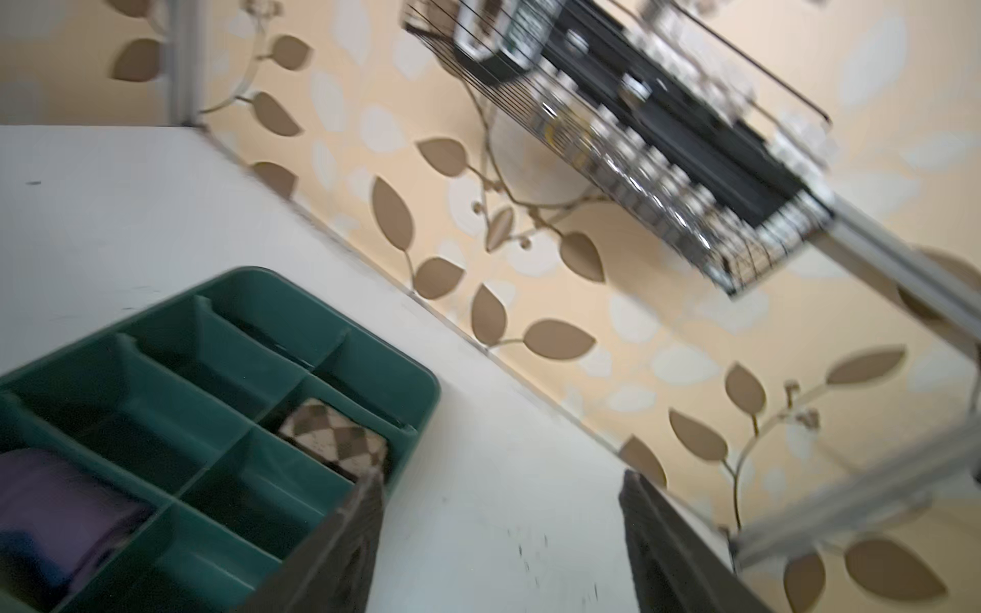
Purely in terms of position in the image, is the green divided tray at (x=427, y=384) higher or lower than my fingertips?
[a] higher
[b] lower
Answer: a
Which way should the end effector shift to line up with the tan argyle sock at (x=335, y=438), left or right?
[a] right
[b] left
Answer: b
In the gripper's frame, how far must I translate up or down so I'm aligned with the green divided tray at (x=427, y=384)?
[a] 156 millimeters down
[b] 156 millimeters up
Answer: a
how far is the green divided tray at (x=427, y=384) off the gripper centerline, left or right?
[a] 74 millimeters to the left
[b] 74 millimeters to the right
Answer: a
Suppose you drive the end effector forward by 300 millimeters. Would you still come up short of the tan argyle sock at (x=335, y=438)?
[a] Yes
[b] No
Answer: b
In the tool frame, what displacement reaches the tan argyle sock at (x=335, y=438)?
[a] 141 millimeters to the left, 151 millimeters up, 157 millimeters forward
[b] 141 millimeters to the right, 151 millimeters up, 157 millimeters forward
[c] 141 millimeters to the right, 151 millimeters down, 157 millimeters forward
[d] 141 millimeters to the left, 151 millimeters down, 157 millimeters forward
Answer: d
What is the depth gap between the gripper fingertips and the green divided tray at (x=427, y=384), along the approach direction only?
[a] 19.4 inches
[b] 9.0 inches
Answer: b
